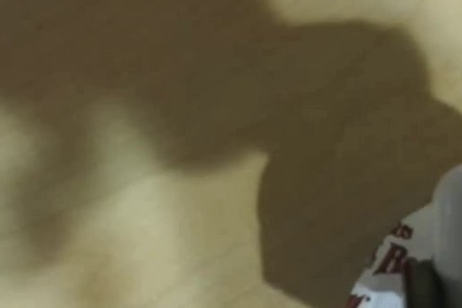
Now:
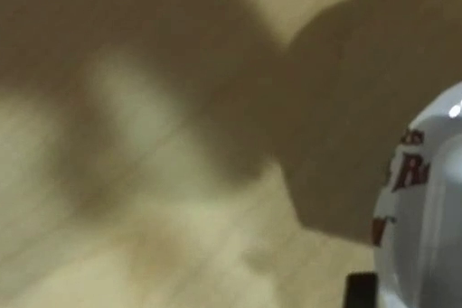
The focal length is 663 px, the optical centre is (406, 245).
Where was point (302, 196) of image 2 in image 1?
[271, 253]
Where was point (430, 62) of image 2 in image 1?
[417, 162]
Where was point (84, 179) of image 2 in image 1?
[65, 190]
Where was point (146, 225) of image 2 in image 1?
[114, 247]
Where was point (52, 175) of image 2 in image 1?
[35, 179]
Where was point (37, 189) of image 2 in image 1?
[15, 188]
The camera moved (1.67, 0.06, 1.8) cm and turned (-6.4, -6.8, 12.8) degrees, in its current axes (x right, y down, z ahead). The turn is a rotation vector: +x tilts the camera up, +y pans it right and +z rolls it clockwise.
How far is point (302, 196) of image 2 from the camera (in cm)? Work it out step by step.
Same point in image 1: (271, 253)
Lens distortion: small
With the camera's turn undone = (271, 253) rotated by (6.4, 6.8, -12.8) degrees = (347, 200)
Shift in x = 347 - 302 = 45 px
Pixels from centre = 347 - 406 = -59 px
Depth = (focal length × move right - pixels from centre × move ahead) / shift = (663 × 1.67 - (-59) × 1.8) / 45 = (1107.21 - (-106.2)) / 45 = 1213.41 / 45 = 27.0 cm
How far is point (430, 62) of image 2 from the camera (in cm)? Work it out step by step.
Same point in image 1: (417, 162)
Lens distortion: small
With the camera's turn undone = (417, 162) rotated by (6.4, 6.8, -12.8) degrees = (469, 76)
Shift in x = 469 - 430 = 39 px
Pixels from centre = 469 - 406 = 63 px
Depth = (focal length × move right - pixels from centre × move ahead) / shift = (663 × 1.67 - 63 × 1.8) / 39 = (1107.21 - 113.4) / 39 = 993.81 / 39 = 25.5 cm
